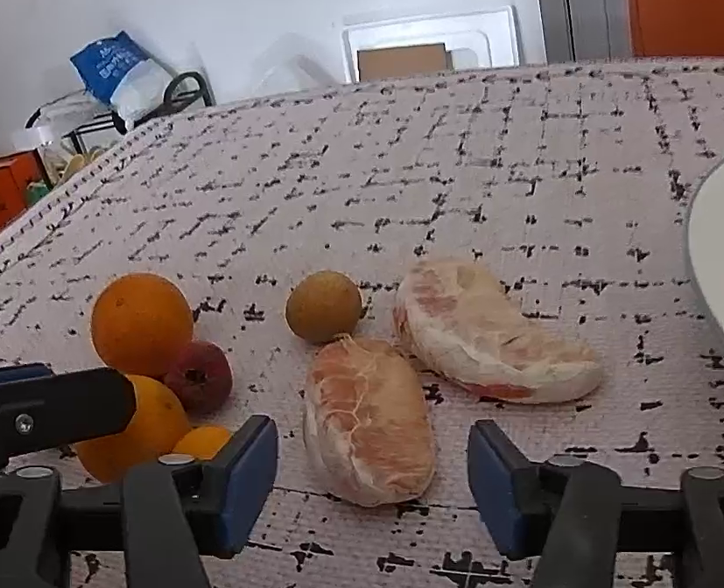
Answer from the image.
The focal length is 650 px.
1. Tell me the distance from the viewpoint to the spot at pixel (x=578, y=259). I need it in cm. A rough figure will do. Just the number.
25
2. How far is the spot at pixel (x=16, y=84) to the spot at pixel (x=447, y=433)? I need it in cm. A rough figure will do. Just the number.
245
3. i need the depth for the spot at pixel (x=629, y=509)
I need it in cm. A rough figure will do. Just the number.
8
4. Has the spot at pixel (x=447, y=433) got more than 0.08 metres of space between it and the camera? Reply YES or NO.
YES
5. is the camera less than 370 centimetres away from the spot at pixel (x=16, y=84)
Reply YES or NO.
YES
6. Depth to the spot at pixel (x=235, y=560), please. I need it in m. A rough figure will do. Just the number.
0.17
